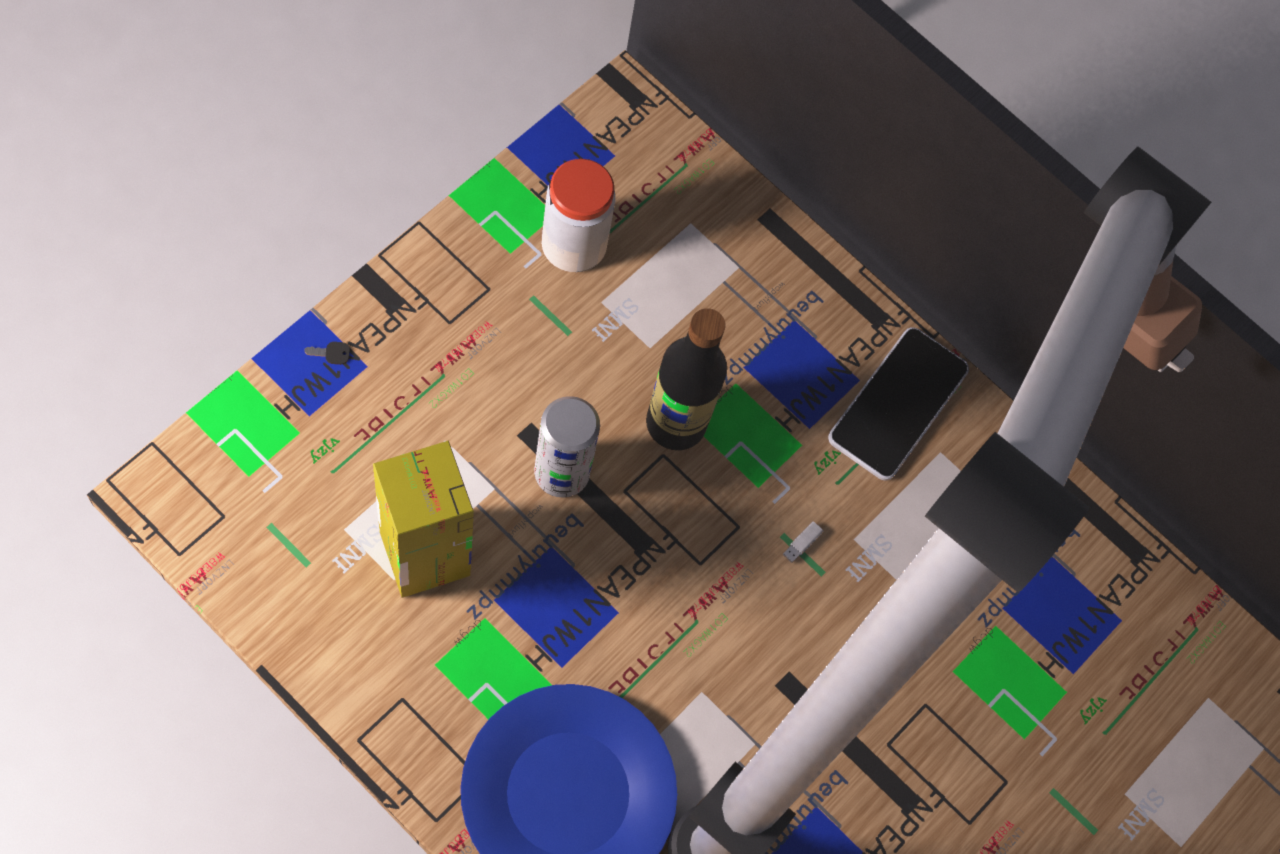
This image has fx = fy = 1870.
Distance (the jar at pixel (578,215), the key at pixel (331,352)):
0.3 m.
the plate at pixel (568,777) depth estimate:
1.7 m.
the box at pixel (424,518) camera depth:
1.6 m.
